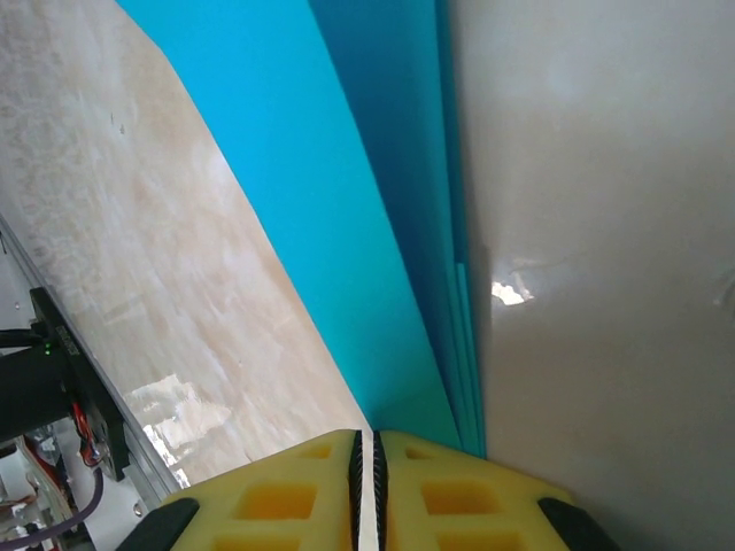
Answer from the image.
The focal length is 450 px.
Between the paper plane located at [368, 207] and the point at [125, 146], the one that comes first in depth is the paper plane located at [368, 207].
The distance between the lens and the point at [396, 233] is 7.1 cm.
In camera coordinates, the point at [456, 489] has a depth of 7.0 cm.
